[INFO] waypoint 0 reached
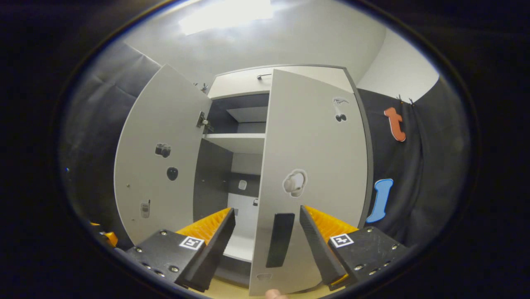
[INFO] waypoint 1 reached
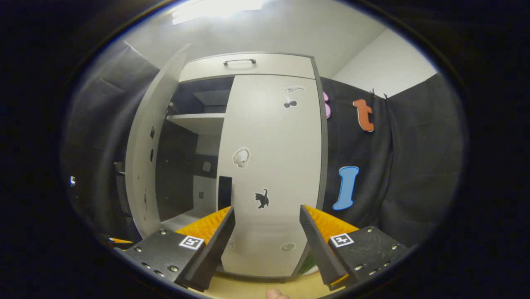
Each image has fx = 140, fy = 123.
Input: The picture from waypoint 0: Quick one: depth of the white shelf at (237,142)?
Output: ~43.2 cm
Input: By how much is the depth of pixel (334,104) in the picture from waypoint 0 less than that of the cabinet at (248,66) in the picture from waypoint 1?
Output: 9.7 cm
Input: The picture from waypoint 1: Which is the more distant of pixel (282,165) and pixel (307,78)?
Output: pixel (307,78)
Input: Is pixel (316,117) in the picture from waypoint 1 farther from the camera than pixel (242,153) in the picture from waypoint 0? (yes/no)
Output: no
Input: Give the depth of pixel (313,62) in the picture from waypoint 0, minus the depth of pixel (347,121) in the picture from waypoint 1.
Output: 65.3 cm
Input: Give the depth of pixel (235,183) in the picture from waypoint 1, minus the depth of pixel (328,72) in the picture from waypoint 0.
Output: -5.6 cm
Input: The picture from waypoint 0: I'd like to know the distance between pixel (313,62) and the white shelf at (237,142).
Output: ~180.0 cm
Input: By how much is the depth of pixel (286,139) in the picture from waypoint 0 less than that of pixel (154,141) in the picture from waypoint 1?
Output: 7.0 cm
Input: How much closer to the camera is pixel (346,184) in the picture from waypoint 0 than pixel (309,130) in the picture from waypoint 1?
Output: 7.9 cm
